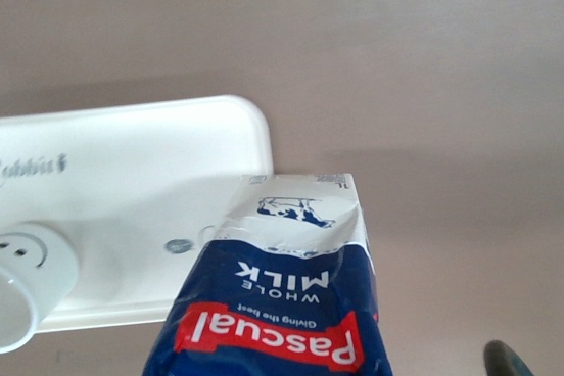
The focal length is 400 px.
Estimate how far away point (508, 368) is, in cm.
14.3
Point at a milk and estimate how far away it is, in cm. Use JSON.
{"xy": [274, 333], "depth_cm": 11.7}
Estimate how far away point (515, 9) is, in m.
0.329
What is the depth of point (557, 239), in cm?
41.4
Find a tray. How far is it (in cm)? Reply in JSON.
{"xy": [132, 181], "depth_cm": 37.1}
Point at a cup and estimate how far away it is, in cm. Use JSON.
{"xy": [14, 284], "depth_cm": 31.6}
